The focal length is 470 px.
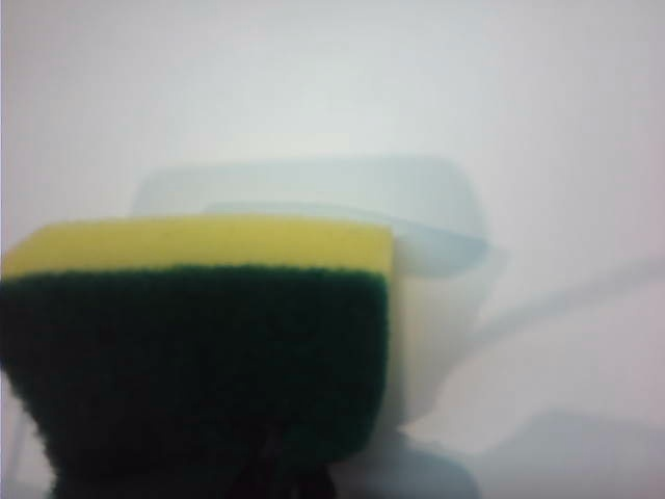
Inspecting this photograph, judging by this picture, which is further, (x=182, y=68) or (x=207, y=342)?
(x=182, y=68)

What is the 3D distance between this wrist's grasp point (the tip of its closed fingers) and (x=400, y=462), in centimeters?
2.2

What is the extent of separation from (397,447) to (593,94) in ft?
0.248

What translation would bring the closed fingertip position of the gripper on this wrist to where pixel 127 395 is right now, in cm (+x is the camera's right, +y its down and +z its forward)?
(-3.4, -0.7, 0.0)

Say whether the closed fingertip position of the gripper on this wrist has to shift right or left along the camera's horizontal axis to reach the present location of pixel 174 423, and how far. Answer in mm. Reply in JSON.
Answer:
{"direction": "left", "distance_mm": 25}

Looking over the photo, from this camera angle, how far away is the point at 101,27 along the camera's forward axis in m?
0.127

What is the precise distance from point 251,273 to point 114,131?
6.8cm

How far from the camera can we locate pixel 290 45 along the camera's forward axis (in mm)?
106

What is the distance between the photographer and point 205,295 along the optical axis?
88 millimetres

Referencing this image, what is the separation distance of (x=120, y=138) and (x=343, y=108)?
0.062m

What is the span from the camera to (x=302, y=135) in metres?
0.104

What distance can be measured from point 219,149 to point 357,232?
1.58 inches

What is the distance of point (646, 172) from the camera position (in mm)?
80

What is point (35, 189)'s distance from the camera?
0.135 m

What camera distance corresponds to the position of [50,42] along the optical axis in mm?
134

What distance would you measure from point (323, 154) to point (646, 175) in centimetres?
6.0

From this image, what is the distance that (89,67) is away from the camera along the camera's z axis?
128 mm

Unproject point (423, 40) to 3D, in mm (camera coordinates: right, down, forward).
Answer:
(17, -41, 95)

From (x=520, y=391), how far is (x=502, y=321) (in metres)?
0.013

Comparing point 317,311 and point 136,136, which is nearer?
point 317,311

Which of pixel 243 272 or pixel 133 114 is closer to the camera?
pixel 243 272

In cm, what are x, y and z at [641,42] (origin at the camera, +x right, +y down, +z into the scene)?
(5.2, -3.5, 8.1)

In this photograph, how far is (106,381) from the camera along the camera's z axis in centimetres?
9.5

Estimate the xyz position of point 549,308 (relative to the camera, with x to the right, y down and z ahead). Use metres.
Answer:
(0.038, 0.011, 0.086)
